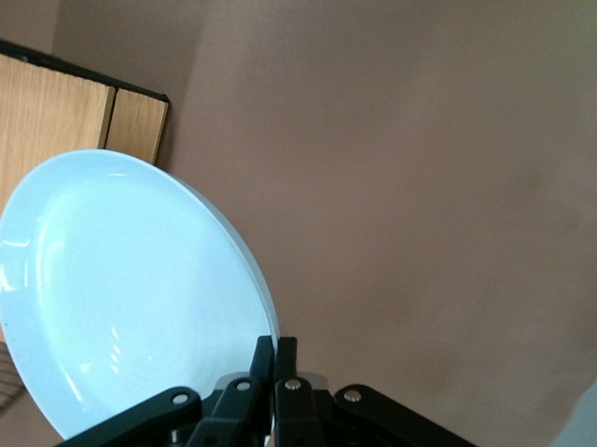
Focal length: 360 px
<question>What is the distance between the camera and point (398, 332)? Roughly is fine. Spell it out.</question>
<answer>fifty-seven centimetres</answer>
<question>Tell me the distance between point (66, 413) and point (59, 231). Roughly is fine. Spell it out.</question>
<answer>ten centimetres</answer>
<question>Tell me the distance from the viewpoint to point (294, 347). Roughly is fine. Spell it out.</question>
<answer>fifteen centimetres</answer>
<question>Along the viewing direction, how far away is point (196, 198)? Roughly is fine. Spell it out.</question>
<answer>sixteen centimetres</answer>
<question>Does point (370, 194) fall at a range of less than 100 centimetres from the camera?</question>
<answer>yes</answer>
